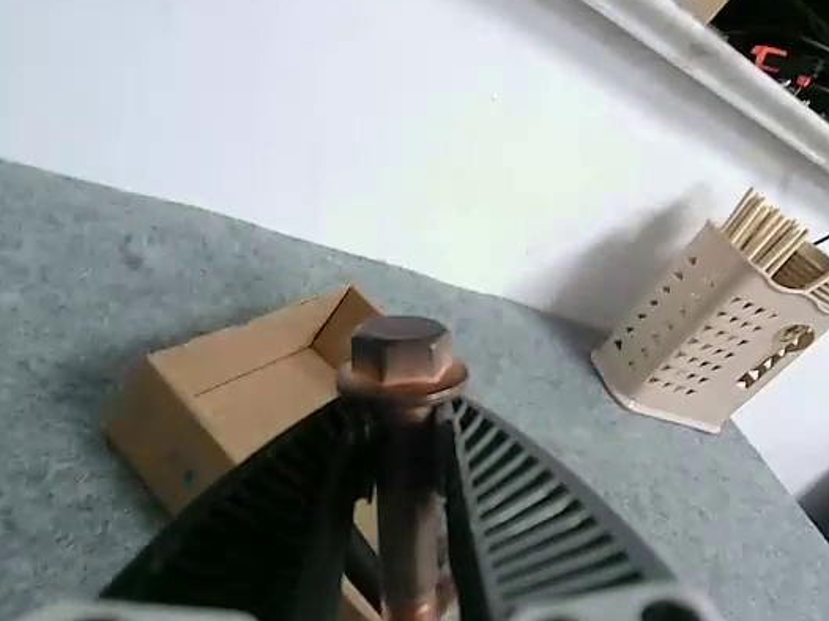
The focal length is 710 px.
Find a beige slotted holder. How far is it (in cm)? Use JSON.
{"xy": [719, 328], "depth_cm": 57.2}
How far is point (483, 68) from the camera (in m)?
0.489
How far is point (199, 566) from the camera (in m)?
0.086
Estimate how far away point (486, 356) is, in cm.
55.2
